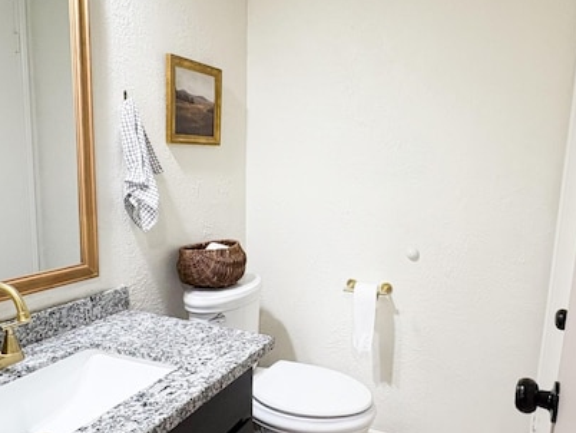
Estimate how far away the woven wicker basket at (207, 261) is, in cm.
176.5
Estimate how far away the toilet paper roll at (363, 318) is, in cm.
205.5
